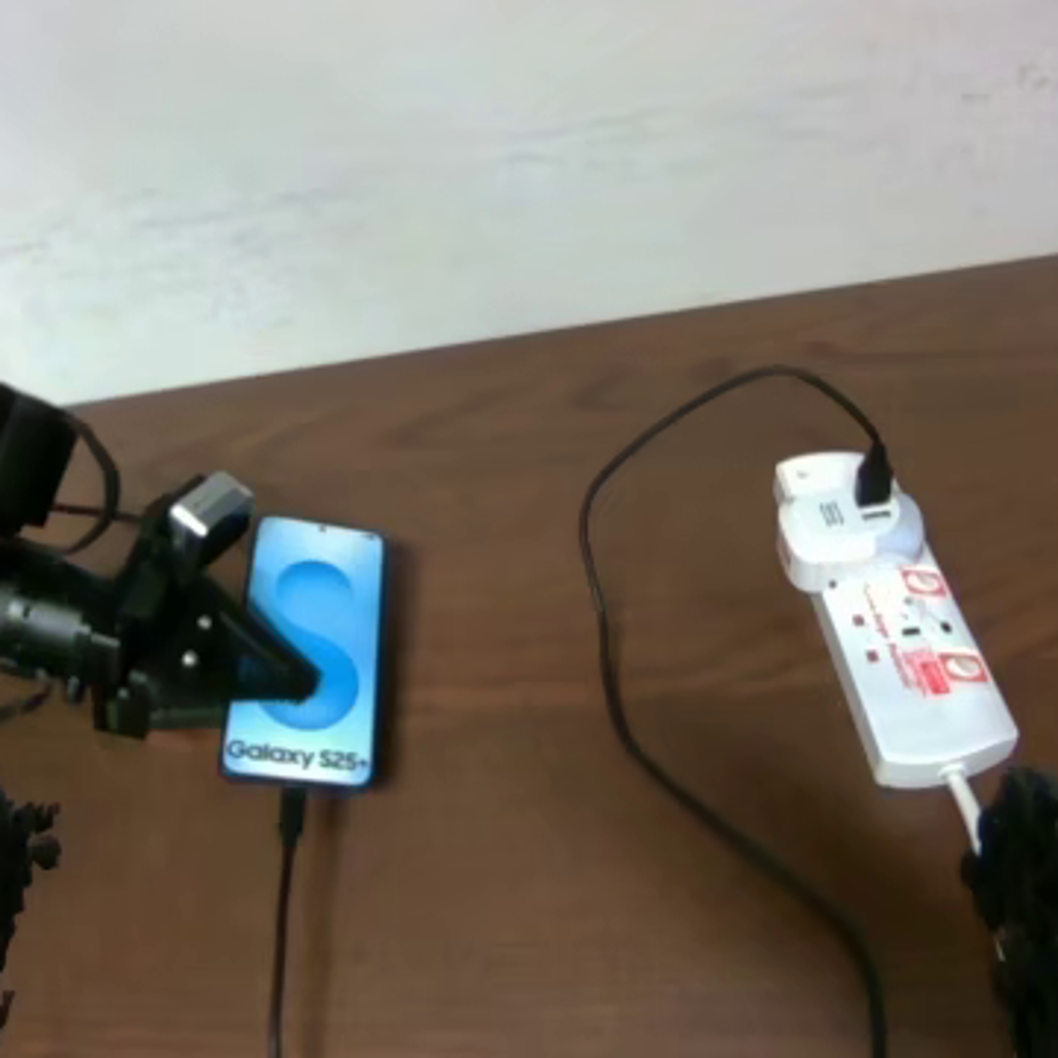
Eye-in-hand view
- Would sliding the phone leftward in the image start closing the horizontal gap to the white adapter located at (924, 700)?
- No.
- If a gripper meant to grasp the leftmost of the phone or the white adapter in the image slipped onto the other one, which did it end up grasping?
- The white adapter.
